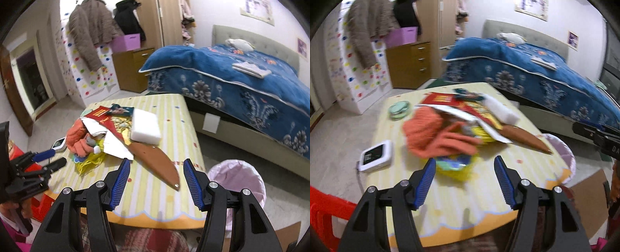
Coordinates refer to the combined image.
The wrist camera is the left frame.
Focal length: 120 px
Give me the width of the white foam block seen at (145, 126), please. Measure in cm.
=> 7.0 cm
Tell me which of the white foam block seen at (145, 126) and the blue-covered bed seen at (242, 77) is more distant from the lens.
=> The blue-covered bed
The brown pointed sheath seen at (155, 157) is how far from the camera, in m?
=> 0.255 m
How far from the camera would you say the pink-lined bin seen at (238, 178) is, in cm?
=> 40.0 cm
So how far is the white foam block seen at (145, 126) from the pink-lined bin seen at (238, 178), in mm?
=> 451 mm
